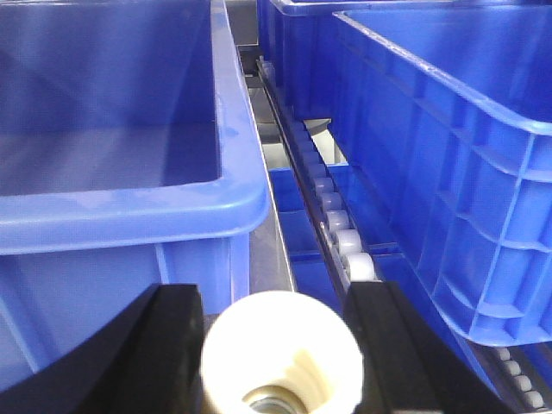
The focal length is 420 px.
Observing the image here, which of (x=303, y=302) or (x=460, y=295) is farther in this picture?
(x=460, y=295)

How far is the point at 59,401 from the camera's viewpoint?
0.062m

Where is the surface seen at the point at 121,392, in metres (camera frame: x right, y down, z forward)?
(-0.024, 0.034, 0.071)

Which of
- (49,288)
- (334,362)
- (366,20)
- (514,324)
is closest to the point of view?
(334,362)

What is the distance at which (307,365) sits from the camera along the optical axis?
90mm

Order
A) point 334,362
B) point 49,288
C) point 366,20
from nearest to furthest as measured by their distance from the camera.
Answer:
point 334,362 → point 49,288 → point 366,20

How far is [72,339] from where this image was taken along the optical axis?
0.211 meters

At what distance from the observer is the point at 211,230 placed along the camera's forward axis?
0.167 metres

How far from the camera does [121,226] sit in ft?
0.529

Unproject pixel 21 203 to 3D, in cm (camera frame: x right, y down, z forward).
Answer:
(-9.6, 0.7, 16.4)

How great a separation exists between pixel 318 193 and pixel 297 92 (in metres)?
0.220

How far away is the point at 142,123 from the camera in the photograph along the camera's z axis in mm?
599

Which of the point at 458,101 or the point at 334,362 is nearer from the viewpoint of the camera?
the point at 334,362

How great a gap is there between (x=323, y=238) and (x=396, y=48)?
7.47 inches

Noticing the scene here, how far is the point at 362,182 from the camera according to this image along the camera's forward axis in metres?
0.486

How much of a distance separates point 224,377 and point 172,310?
1.8 centimetres

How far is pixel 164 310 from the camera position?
0.095 m

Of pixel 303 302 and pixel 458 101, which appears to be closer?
pixel 303 302

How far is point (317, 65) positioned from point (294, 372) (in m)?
0.569

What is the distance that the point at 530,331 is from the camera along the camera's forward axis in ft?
0.950

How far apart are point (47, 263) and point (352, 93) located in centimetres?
41.3

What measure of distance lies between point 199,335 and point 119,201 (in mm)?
84

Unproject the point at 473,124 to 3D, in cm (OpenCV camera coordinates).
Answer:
(13.1, -4.0, 26.7)
